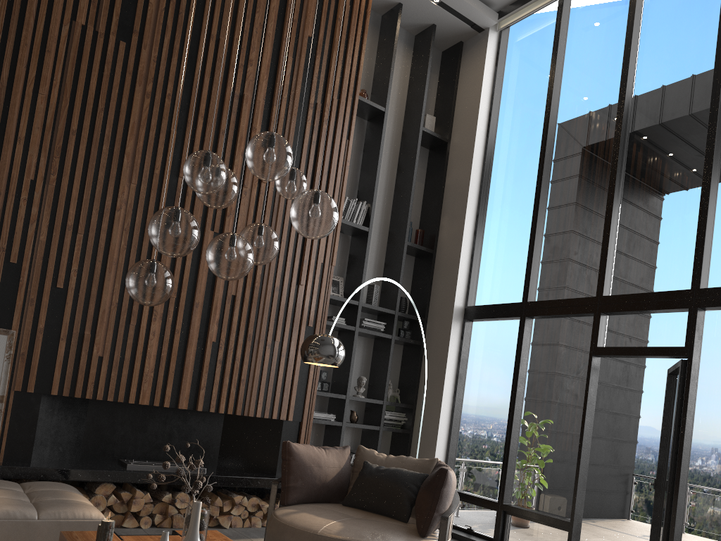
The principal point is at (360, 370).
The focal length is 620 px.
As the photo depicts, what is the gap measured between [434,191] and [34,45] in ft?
14.3

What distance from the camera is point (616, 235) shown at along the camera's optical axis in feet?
18.6

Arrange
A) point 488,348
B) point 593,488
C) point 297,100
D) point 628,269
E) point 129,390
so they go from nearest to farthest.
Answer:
point 129,390, point 628,269, point 297,100, point 488,348, point 593,488

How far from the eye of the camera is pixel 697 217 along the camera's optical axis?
507 cm

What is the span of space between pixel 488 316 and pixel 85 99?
4.29 m

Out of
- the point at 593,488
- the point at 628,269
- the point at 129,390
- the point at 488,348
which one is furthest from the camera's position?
the point at 593,488

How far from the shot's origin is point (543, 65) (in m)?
6.68

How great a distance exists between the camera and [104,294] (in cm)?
501

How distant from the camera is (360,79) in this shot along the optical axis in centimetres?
639

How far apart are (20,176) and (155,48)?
5.21 ft

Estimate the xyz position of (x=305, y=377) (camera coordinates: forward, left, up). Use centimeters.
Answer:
(615, 54, -6)

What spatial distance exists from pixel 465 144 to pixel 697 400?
3.93m

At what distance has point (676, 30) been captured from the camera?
547cm

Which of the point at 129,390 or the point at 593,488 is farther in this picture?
the point at 593,488

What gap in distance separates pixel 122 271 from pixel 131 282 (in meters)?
2.24

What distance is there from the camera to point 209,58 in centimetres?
545

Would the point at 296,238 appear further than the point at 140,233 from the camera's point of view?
Yes

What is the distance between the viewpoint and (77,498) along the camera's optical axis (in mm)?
4084

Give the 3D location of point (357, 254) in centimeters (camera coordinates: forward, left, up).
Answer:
(684, 4, 129)

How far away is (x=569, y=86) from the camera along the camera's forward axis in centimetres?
636

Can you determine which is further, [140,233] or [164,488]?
[164,488]

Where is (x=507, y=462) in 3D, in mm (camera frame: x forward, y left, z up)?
(6183, -1473, -918)

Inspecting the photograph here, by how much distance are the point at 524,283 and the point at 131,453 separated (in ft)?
13.7
